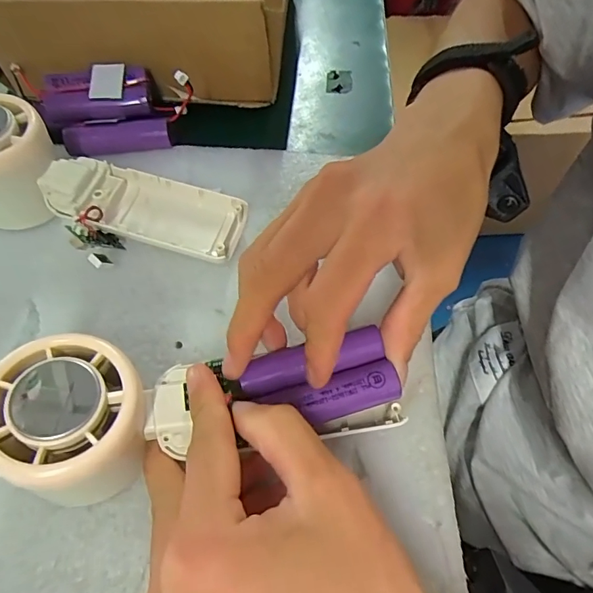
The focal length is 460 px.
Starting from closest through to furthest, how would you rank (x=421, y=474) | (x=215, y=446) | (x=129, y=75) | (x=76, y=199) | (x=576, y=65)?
(x=215, y=446)
(x=421, y=474)
(x=76, y=199)
(x=576, y=65)
(x=129, y=75)

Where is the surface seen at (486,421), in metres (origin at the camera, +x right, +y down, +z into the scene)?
(0.133, 0.088, 0.320)

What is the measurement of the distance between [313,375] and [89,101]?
0.238 metres

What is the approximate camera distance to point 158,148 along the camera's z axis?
0.301 metres

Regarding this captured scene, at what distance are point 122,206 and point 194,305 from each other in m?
0.076

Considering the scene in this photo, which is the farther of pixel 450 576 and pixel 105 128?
pixel 105 128

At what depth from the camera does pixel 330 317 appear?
0.557ft

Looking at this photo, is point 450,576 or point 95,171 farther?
point 95,171

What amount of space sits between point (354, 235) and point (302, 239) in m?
0.024

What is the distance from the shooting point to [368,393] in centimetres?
19.1

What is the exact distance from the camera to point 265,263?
6.97 inches

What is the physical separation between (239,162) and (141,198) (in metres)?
0.070

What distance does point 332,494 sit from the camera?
0.146m

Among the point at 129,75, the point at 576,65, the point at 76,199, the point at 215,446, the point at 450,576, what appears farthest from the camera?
the point at 129,75

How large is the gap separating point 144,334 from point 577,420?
22.3 cm

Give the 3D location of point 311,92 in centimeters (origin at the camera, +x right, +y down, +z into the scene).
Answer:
(1.1, -15.8, 35.4)

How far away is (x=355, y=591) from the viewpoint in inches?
5.07

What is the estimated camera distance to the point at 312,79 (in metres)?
0.366

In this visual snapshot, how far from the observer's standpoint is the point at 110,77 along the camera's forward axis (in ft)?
0.982

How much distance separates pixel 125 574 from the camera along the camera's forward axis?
0.182m

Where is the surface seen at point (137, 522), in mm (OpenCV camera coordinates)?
(-66, 95, 191)

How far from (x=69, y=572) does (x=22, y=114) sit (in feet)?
0.735

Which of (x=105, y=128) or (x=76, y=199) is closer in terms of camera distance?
(x=76, y=199)
